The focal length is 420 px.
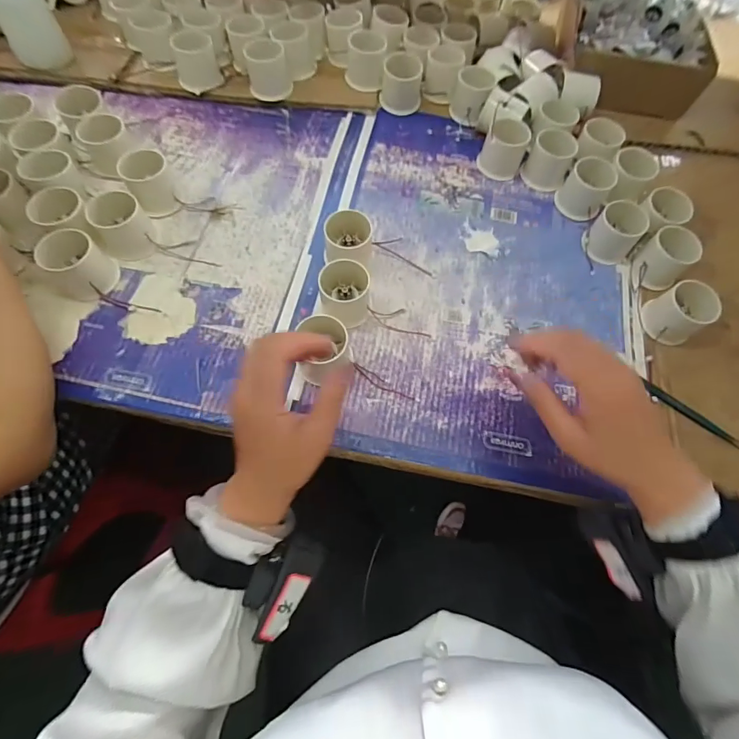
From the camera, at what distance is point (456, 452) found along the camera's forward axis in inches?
15.77

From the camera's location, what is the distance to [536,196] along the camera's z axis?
51.5 cm

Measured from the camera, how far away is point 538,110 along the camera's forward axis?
51.1cm

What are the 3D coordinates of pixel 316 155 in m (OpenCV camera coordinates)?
(-0.066, -0.276, 0.530)

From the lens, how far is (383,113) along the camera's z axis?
563 mm

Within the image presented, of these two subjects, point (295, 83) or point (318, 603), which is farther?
point (295, 83)

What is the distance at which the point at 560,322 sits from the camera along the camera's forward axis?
453mm

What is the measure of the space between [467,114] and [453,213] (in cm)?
16.1

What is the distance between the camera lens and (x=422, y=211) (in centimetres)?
50.4

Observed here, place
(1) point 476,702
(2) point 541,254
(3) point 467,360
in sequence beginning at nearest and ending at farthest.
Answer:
1. (1) point 476,702
2. (3) point 467,360
3. (2) point 541,254

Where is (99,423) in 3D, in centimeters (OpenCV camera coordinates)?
(-42.6, 8.4, 69.8)

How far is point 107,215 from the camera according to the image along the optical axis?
0.455m

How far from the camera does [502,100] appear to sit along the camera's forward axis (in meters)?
0.499

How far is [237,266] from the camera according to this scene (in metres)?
0.475

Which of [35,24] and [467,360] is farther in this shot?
[35,24]

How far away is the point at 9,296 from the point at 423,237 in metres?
0.407

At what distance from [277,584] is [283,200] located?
1.349ft

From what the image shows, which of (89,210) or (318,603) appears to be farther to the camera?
(318,603)

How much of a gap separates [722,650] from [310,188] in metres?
0.567

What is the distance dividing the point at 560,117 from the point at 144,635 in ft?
2.168

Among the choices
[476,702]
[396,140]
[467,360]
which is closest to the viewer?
[476,702]

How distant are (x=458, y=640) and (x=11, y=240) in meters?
0.597

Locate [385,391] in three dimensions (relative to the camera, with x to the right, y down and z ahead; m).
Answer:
(0.018, 0.021, 0.423)
